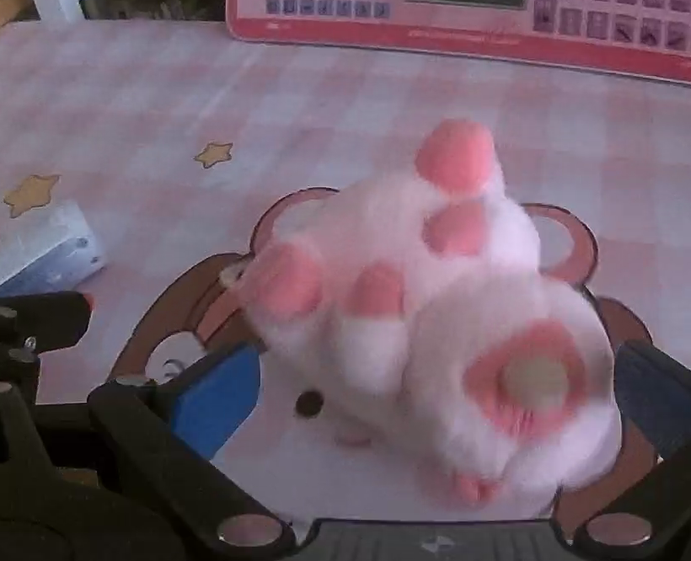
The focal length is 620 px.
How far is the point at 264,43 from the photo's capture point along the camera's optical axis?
1.259 ft

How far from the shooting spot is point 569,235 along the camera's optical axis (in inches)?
9.62

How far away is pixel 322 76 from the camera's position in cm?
34.7

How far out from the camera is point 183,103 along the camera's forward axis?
0.351 m

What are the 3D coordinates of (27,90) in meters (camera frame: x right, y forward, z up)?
(-0.235, 0.403, 0.128)

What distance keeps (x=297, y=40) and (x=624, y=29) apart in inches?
7.74

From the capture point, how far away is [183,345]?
0.239 m

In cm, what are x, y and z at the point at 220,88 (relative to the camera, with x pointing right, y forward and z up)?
(-7.6, 35.6, 11.1)

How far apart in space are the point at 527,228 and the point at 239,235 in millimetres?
145

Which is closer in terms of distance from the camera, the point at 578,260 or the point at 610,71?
the point at 578,260

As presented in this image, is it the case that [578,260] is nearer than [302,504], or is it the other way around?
[302,504]

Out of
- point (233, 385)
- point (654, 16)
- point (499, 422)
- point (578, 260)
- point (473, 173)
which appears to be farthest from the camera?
point (654, 16)

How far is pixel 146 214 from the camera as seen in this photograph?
0.292 metres

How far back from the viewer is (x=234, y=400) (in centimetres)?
12.2

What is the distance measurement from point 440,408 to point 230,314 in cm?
12.1

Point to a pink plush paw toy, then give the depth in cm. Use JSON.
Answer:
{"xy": [447, 320], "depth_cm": 15.2}

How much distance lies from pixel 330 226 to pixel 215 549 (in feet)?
0.385

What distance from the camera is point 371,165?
290 mm
